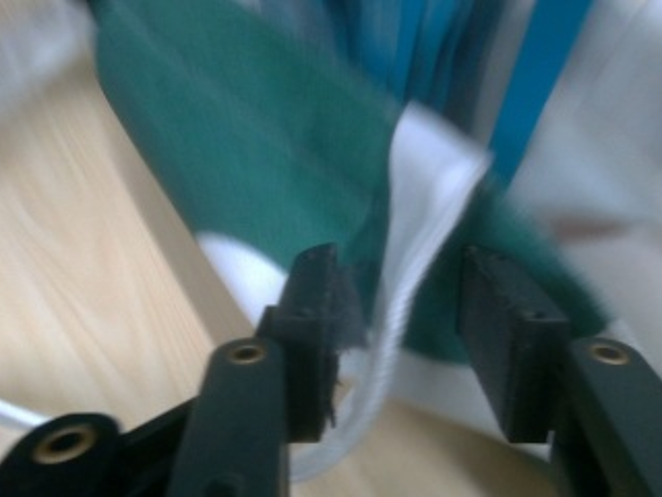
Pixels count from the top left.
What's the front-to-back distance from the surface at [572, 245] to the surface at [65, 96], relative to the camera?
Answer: 6.2 cm
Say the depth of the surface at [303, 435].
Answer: 7.8 cm
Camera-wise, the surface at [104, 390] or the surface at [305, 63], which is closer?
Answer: the surface at [305, 63]
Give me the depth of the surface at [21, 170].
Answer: 22.5 cm
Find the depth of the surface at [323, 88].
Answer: 13.3 cm
